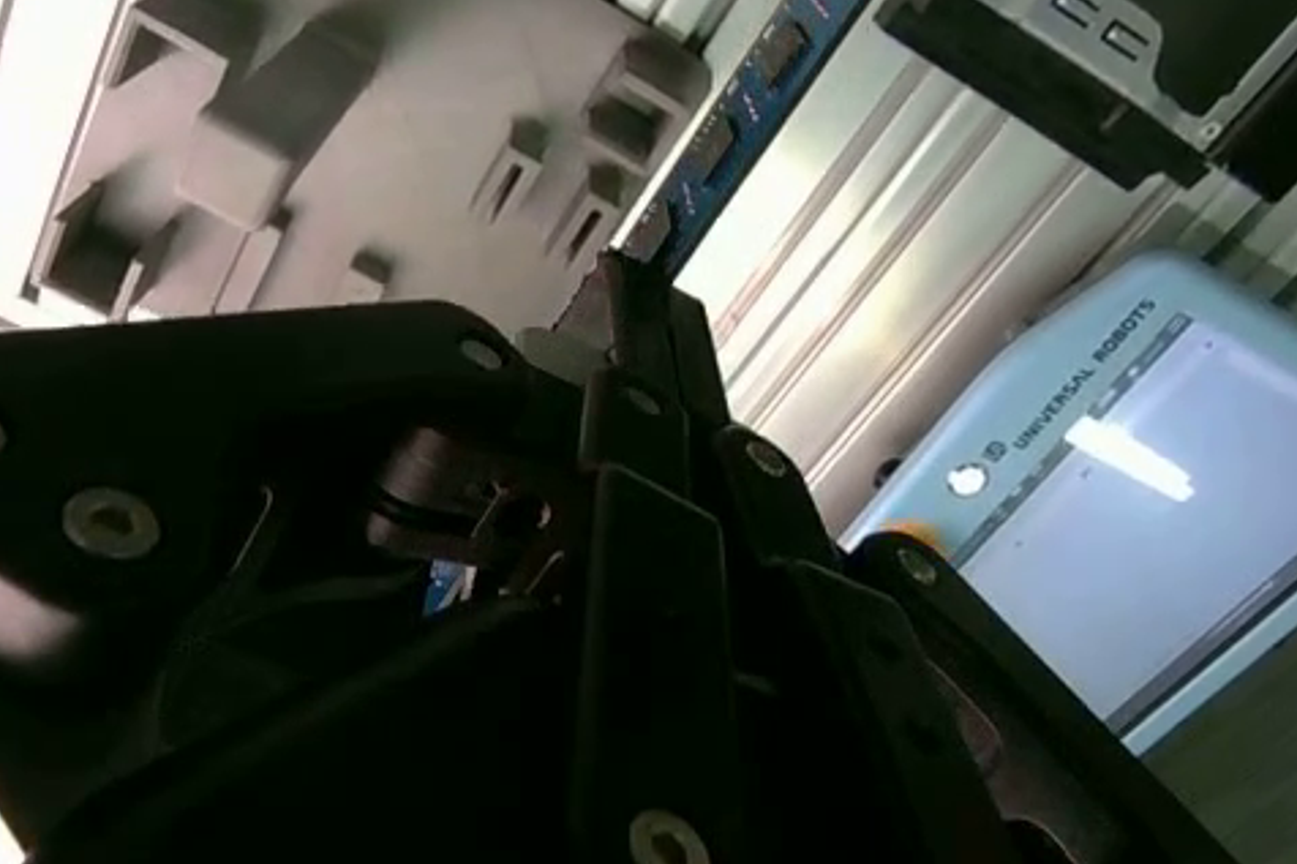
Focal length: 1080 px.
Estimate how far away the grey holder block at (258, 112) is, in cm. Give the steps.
Physical span ≈ 3.2 cm
Opposite edges: (224, 87), (314, 153)
Span in the image = √((314 - 224)² + (153 - 87)²) = 112 px
Depth = focal length · physical span / span in the image = 1080 · 3.2 / 112 = 30.9 cm
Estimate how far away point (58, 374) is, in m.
0.084
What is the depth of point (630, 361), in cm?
14.0
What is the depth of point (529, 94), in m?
0.424
